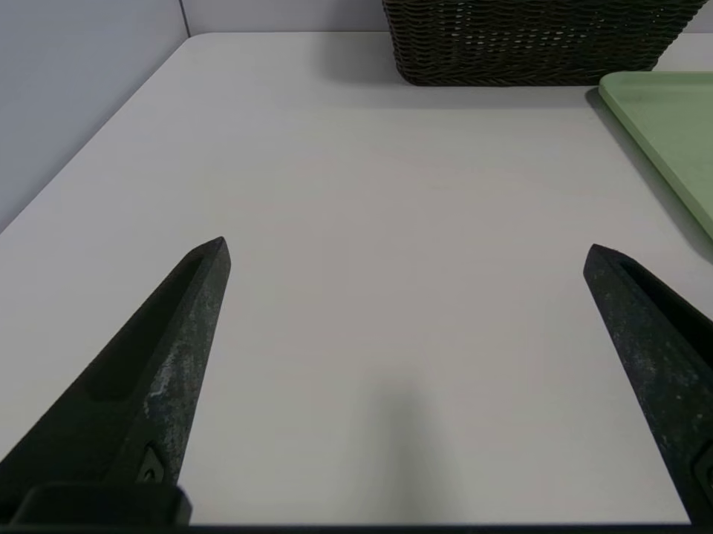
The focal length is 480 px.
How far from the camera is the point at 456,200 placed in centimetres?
31.0

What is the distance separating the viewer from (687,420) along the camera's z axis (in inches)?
3.15

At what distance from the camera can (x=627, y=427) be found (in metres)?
0.19

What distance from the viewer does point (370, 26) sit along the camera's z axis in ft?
1.87

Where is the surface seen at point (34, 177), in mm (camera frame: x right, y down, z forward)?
(-224, -62, 337)

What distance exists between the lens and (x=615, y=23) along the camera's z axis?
1.259ft

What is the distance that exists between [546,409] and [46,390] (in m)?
0.22

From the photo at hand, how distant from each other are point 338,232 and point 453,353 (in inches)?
4.23

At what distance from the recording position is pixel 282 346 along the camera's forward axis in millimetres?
226

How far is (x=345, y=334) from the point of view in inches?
9.06

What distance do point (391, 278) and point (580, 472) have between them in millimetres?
127

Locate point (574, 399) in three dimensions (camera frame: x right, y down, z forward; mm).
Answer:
(93, 56, 199)

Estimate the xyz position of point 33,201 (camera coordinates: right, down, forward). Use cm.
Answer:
(-21.7, -4.4, 32.6)

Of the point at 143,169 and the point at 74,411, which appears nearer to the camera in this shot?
the point at 74,411

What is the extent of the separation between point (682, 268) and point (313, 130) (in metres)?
0.28

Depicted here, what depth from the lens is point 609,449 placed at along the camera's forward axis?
0.597 feet

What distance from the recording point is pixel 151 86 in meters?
0.47

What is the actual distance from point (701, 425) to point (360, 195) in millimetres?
258

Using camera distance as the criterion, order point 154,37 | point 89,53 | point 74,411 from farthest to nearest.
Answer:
point 154,37 > point 89,53 > point 74,411

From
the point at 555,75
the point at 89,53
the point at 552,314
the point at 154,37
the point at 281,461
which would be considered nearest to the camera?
the point at 281,461

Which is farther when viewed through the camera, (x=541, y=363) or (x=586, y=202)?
(x=586, y=202)

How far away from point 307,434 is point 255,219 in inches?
6.03

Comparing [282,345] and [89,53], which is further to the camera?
[89,53]
